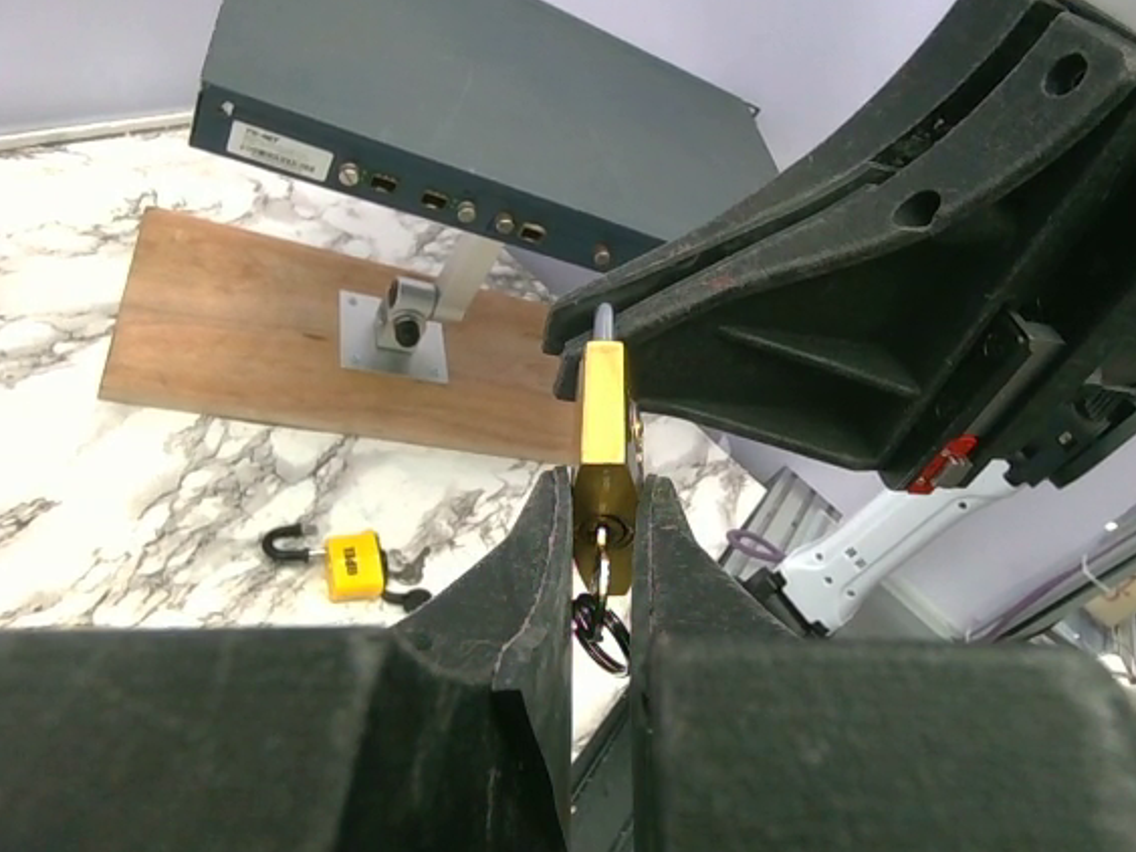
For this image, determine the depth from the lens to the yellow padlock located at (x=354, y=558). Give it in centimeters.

I'd estimate 57.7 cm.

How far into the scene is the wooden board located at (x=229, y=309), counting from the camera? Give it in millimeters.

I'd say 676 mm.

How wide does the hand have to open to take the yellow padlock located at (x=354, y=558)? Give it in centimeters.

It measures about 3.9 cm.

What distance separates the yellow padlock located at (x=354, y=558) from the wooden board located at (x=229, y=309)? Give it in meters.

About 0.261 m, straight-line.

